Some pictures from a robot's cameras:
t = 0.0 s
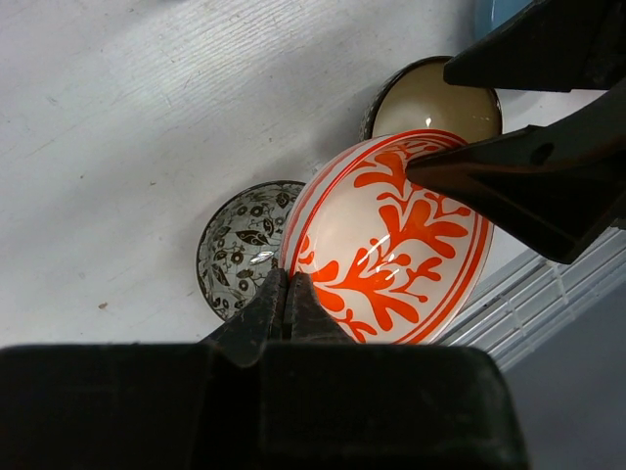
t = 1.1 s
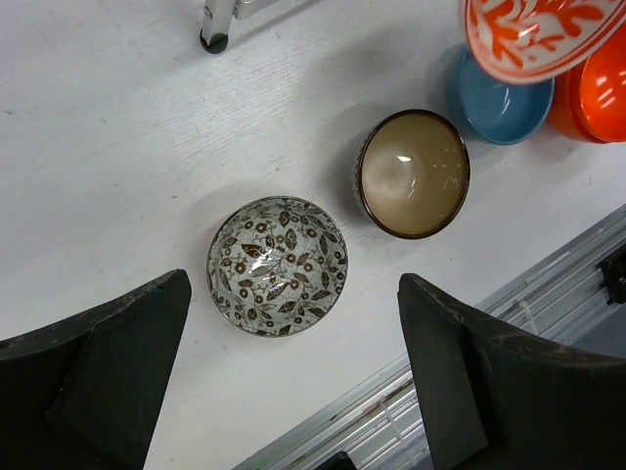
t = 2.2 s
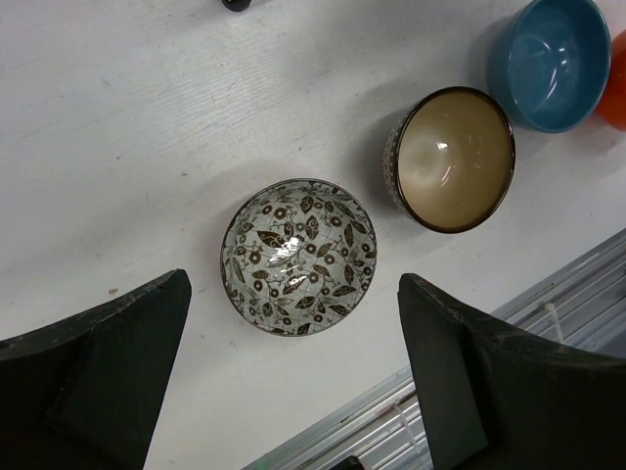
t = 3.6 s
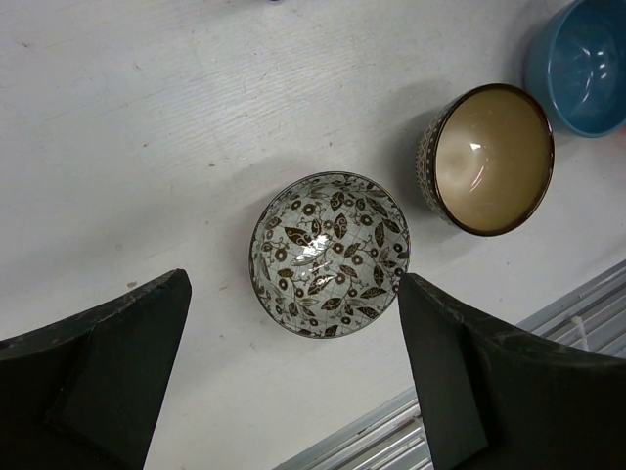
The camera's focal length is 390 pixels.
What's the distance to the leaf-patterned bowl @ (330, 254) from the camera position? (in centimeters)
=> 31.2
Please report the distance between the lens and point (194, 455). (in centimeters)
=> 31.8
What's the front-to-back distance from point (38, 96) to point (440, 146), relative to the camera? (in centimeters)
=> 8.1
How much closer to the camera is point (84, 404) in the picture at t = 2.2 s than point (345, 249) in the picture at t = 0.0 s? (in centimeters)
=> 12.1
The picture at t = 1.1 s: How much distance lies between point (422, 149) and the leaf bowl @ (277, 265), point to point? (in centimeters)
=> 17.6
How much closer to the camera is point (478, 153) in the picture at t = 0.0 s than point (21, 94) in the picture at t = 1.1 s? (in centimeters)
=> 14.3
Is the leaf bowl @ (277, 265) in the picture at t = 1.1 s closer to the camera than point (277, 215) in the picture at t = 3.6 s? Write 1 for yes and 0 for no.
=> 0
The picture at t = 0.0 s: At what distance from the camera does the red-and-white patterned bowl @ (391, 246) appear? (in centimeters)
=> 20.9
